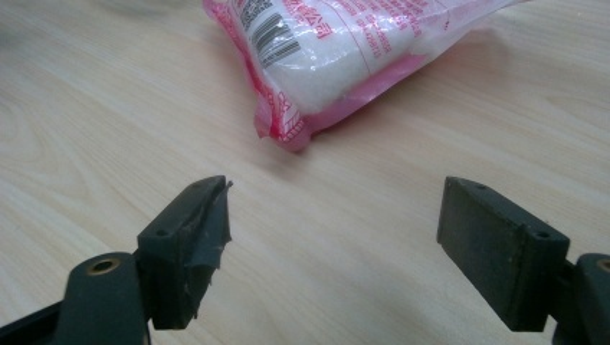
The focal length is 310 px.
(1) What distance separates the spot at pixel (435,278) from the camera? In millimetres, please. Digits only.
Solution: 130
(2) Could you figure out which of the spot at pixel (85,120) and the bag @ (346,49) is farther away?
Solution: spot at pixel (85,120)
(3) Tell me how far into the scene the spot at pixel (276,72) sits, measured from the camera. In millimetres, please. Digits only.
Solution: 149
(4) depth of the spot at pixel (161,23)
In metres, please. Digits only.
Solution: 0.255
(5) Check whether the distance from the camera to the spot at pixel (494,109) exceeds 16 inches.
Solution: no
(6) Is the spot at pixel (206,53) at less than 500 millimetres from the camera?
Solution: yes
